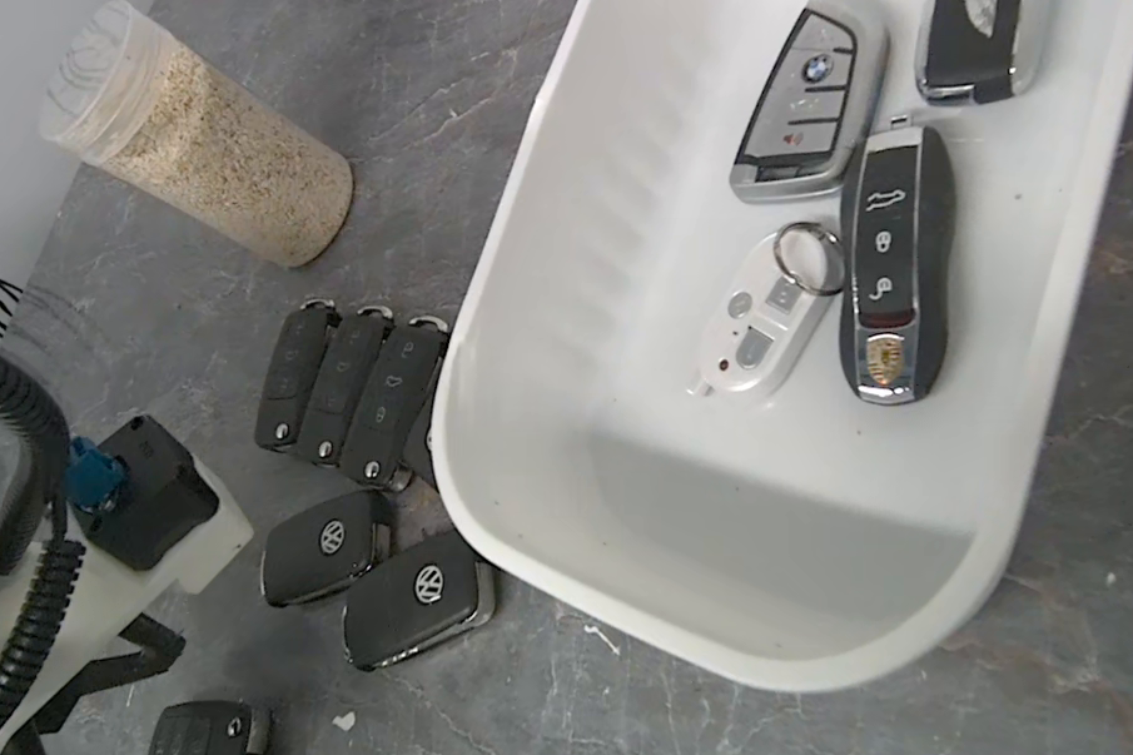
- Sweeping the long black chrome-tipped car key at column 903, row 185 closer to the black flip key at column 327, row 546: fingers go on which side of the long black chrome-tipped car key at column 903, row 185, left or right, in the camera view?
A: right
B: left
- A
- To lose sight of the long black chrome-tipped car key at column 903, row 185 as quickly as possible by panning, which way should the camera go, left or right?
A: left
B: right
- A
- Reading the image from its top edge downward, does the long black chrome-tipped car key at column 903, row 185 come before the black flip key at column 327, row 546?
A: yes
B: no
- A
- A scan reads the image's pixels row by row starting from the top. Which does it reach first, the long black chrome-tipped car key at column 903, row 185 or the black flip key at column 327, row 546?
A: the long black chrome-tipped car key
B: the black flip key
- A
